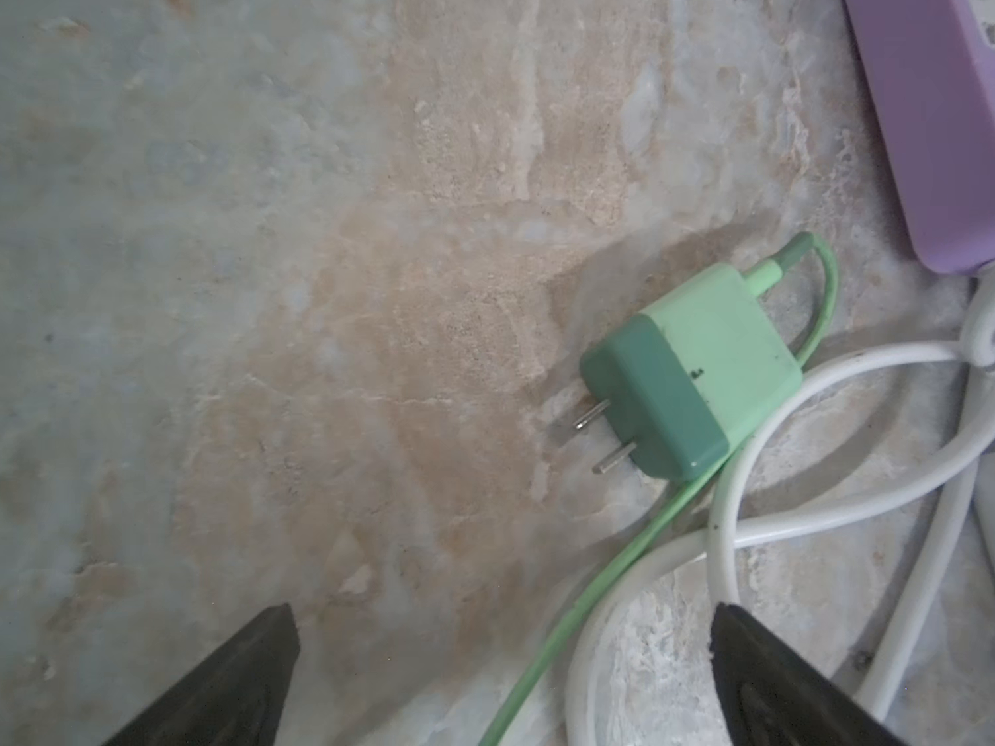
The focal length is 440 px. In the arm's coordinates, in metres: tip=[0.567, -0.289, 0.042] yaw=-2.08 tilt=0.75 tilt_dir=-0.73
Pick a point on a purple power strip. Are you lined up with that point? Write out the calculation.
Purple power strip: pixel (962, 90)
Spot straight below the gripper: (479, 606)
Offset right in the picture ≈ 0.164 m
Offset up in the picture ≈ 0.155 m
Picture right, in the arm's axes = (cos(yaw), sin(yaw)) = (cos(-2.08), sin(-2.08)) = (-0.487, -0.873)
Picture up, in the arm's axes = (-sin(yaw), cos(yaw)) = (0.873, -0.487)
Move = offset right * picture right + offset up * picture up = 0.164 * (-0.487, -0.873) + 0.155 * (0.873, -0.487) = (0.055, -0.219) m
Goal = tip + move = (0.567, -0.289) + (0.055, -0.219) = (0.622, -0.508) m
Length of the move = sqrt(0.055^2 + (-0.219)^2) = 0.226 m
Lined up (within 0.02 m)? 0.226 >= 0.02, so no
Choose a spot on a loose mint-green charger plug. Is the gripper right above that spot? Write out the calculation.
Loose mint-green charger plug: pixel (687, 371)
Spot straight below the gripper: (479, 606)
Offset right in the picture ≈ 0.050 m
Offset up in the picture ≈ 0.056 m
Picture right, in the arm's axes = (cos(yaw), sin(yaw)) = (cos(-2.08), sin(-2.08)) = (-0.487, -0.873)
Picture up, in the arm's axes = (-sin(yaw), cos(yaw)) = (0.873, -0.487)
Move = offset right * picture right + offset up * picture up = 0.050 * (-0.487, -0.873) + 0.056 * (0.873, -0.487) = (0.025, -0.071) m
Goal = tip + move = (0.567, -0.289) + (0.025, -0.071) = (0.592, -0.360) m
Length of the move = sqrt(0.025^2 + (-0.071)^2) = 0.075 m
Lined up (within 0.02 m)? 0.075 >= 0.02, so no
